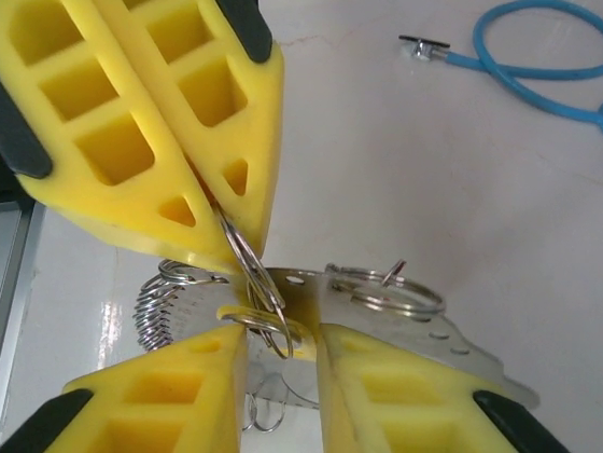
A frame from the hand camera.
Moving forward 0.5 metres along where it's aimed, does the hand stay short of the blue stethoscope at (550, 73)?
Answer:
No.
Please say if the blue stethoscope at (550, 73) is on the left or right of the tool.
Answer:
From what I can see, right.
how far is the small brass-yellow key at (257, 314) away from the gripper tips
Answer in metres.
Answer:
Looks like 0.009 metres.
